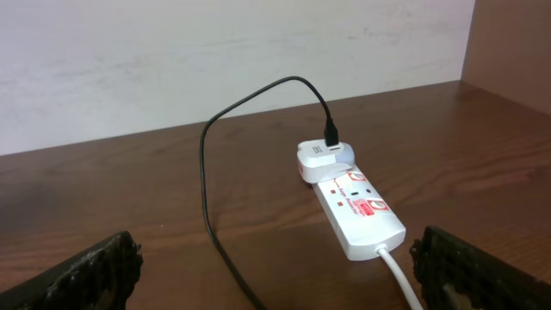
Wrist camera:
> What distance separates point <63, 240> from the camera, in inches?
around 13.8 in
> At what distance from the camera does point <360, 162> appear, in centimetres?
around 42.1 cm
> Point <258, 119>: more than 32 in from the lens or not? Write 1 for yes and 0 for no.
0
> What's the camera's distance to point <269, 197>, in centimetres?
around 37.5 cm
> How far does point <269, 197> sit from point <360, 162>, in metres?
around 0.151 m
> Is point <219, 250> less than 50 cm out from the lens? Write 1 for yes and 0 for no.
1
